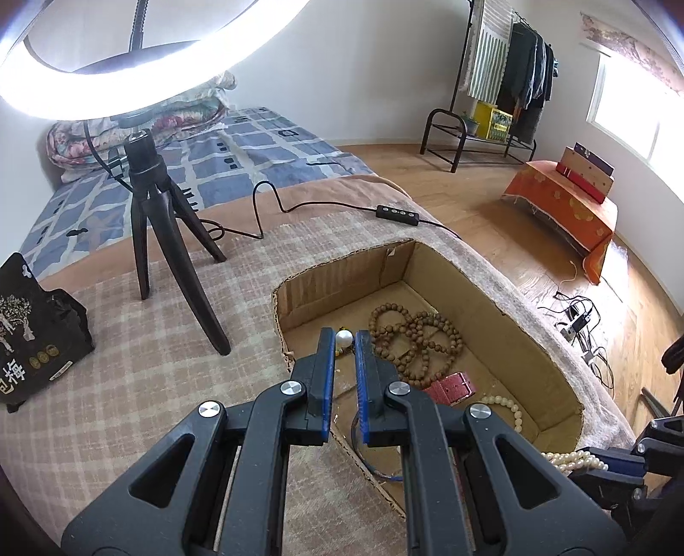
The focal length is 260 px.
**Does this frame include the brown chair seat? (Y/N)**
N

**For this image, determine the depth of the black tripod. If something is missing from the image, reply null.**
Approx. 6.9in

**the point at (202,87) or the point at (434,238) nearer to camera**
The point at (434,238)

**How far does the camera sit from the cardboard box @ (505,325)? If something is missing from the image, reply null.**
Approx. 8.1in

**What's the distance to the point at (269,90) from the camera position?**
Approx. 46.5in

